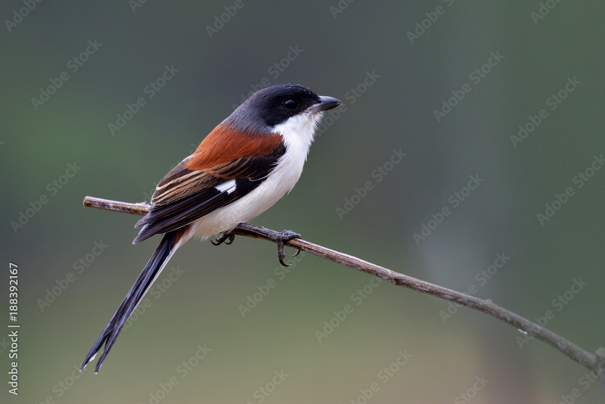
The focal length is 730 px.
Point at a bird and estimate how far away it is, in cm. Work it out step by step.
Location: (225, 183)
Endpoints: (80, 369), (310, 91)
Size in the image = sqrt((310 - 80)**2 + (369 - 91)**2) = 361 px
Physical size ~ 17.3 cm
Depth = focal length * physical size / size in the image = 730 * 17.3 / 361 = 35.0 cm
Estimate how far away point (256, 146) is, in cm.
35.6
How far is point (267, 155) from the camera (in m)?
0.354
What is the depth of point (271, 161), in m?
0.354
